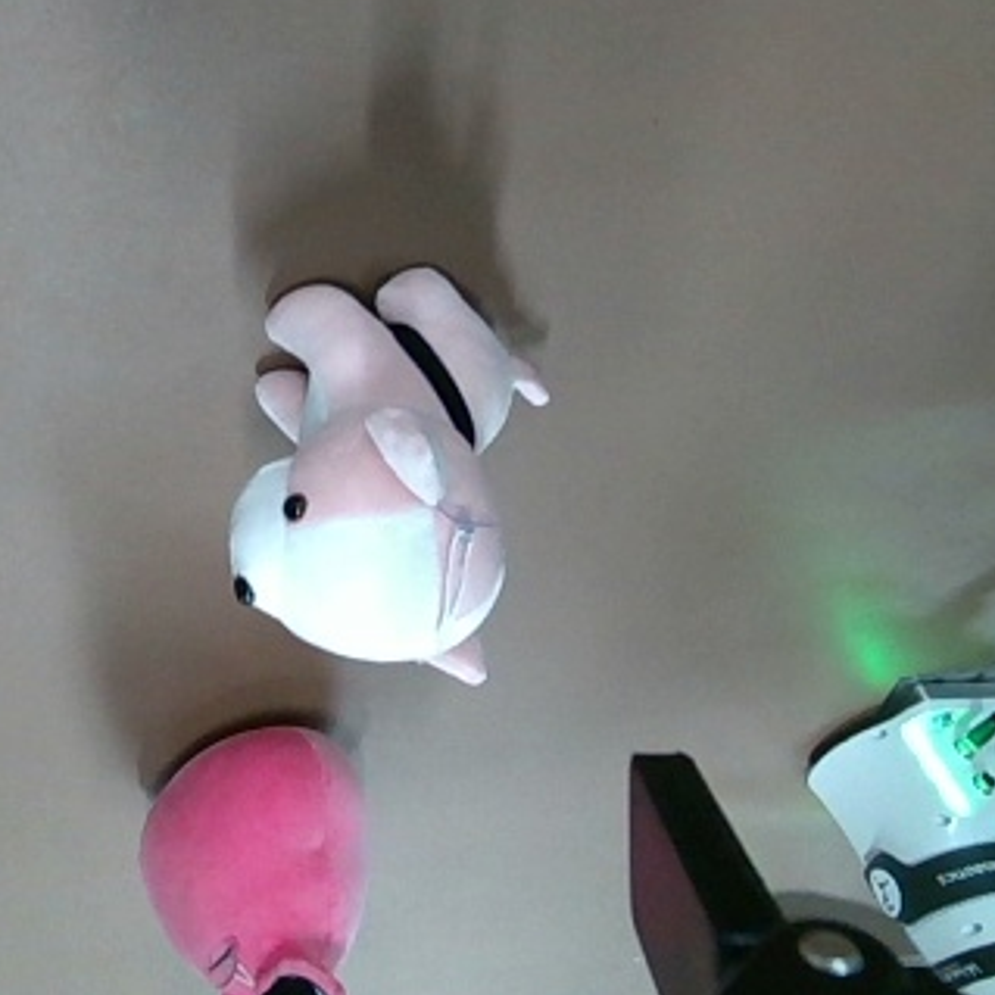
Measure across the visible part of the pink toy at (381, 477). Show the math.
True span ~ 18.0 cm
Edge pixels: (345, 652), (426, 268)
Span in the image = sqrt((426 - 345)**2 + (652 - 268)**2) = 392 px
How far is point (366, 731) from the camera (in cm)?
86.7
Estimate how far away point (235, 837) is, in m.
0.764
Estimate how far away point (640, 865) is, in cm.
14.1
